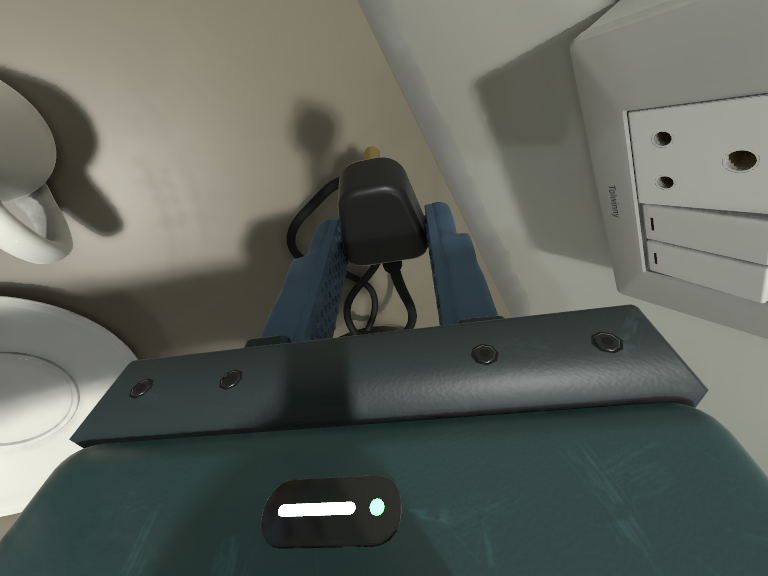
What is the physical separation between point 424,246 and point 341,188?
0.043 m

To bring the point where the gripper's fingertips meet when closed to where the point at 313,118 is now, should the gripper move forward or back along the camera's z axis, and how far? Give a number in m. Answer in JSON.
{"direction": "forward", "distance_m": 0.085}

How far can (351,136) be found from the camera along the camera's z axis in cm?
25.1

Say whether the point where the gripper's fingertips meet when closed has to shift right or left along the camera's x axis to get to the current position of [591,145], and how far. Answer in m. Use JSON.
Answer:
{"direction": "right", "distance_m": 0.095}

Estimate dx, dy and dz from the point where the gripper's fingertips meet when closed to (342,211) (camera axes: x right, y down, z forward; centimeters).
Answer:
(-1.6, -0.3, -2.7)

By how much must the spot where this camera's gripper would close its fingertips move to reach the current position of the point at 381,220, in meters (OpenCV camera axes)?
(-0.001, 0.000, -0.023)

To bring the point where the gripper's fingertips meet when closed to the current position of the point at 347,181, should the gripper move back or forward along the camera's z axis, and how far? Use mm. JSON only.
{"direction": "back", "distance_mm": 29}

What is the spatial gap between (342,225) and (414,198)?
0.032m

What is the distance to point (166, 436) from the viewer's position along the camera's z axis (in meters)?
0.060

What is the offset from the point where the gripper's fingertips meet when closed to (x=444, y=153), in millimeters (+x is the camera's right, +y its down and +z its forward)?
(57, -101, 158)

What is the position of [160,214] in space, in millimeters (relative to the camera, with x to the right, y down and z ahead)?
(-145, -48, 212)

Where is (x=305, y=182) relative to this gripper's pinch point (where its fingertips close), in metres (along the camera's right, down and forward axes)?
(-0.060, -0.053, 0.096)

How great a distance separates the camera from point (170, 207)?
0.698 ft

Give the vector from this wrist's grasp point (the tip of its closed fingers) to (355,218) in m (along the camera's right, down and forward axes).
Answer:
(-0.011, 0.000, -0.025)

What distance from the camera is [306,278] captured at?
0.112 meters

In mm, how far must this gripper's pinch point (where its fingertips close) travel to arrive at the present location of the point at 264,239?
132

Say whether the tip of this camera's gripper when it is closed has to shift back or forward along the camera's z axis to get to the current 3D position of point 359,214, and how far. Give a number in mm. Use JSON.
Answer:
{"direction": "back", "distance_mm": 26}

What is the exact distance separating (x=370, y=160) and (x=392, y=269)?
55 mm

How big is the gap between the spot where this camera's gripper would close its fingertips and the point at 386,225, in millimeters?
21

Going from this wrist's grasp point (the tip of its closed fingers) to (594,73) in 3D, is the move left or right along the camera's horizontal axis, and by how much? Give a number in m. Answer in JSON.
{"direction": "right", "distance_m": 0.082}
